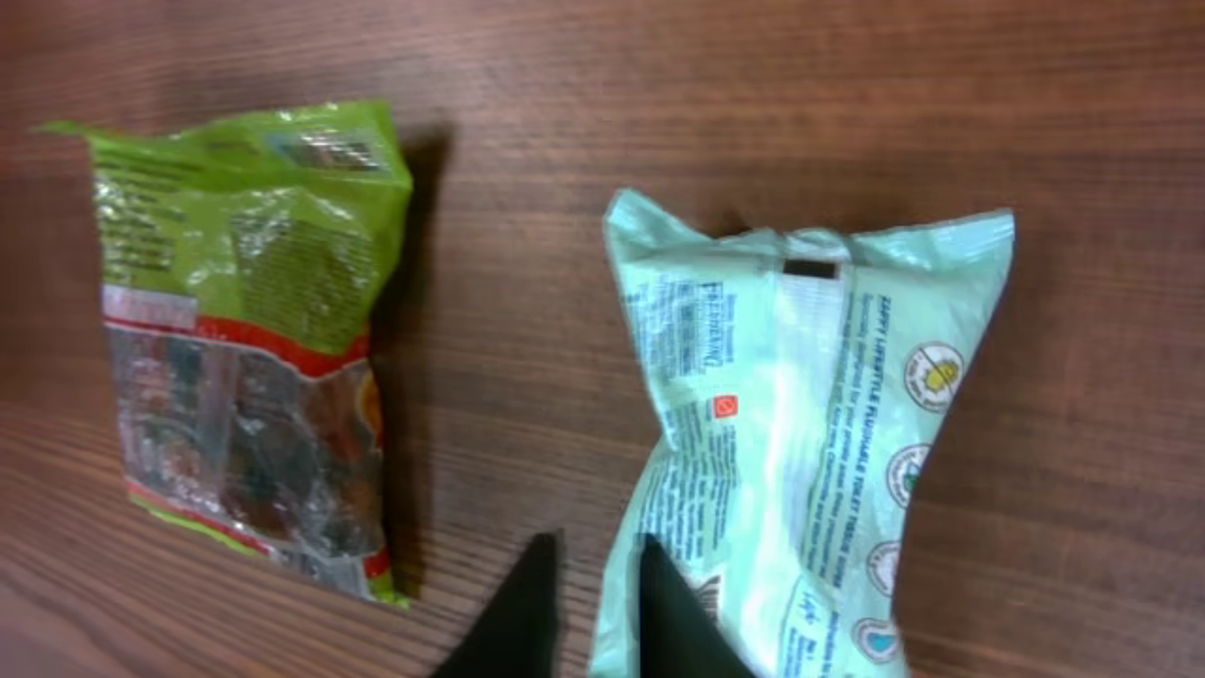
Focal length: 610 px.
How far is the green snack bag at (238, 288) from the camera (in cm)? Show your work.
Real size ≈ 14.9 cm
Endpoints: (227, 119), (257, 555)
Size in the image = √((257 - 227)² + (555 - 119)²) = 437 px
Distance = focal length · real size / size in the image = 610 · 14.9 / 437 = 20.8 cm
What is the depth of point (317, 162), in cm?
18.6
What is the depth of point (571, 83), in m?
0.17
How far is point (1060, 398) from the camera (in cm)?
13.4
